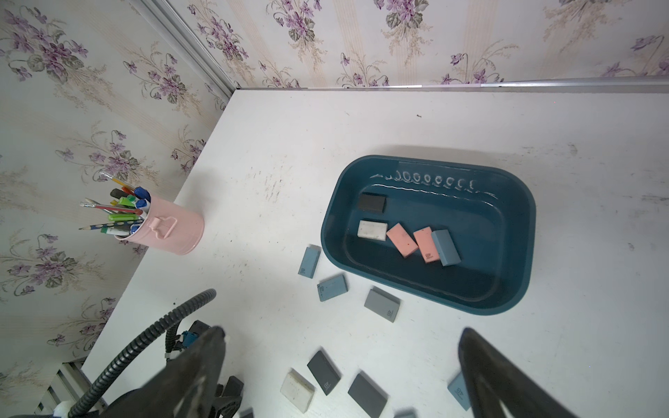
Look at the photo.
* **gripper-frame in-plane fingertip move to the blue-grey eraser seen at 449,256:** 0.147 m right, then 0.104 m down
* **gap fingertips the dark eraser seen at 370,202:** 0.301 m
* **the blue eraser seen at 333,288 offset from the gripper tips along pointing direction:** 0.207 m
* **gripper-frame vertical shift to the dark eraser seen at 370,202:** 0.077 m down
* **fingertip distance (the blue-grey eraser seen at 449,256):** 0.262 m
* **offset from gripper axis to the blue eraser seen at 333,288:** 0.007 m left, then 0.175 m down
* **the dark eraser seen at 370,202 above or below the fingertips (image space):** above
